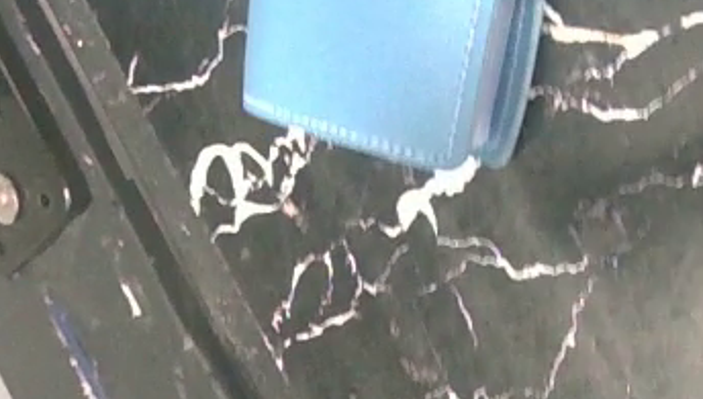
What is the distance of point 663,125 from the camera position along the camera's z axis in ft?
0.648

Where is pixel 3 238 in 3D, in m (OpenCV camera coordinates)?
(-0.139, 0.016, 0.355)

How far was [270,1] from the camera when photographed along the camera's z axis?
220mm

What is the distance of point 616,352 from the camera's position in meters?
0.213

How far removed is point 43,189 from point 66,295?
0.044 metres

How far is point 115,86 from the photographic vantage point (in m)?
0.304

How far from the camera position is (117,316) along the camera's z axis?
333mm

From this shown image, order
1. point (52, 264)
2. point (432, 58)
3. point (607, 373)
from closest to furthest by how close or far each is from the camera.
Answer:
point (432, 58) → point (607, 373) → point (52, 264)

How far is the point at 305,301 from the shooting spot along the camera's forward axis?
271mm

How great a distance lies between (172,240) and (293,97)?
107mm

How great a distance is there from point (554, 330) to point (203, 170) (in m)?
0.125

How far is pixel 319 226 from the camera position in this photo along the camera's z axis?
261 millimetres

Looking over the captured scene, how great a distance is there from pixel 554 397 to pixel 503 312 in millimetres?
26

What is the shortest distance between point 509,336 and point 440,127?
2.56 inches

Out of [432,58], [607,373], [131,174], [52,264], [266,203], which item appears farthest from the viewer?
[52,264]

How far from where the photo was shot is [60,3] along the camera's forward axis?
313 millimetres

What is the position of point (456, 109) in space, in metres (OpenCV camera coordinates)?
(0.023, -0.019, 0.194)

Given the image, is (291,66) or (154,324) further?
(154,324)

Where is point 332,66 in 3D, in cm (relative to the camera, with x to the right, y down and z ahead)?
(-0.4, -3.0, 21.0)

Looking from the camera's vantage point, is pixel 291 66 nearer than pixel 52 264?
Yes

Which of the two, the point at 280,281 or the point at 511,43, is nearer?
the point at 511,43

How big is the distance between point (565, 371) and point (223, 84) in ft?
0.431

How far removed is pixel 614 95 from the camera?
20.3 centimetres
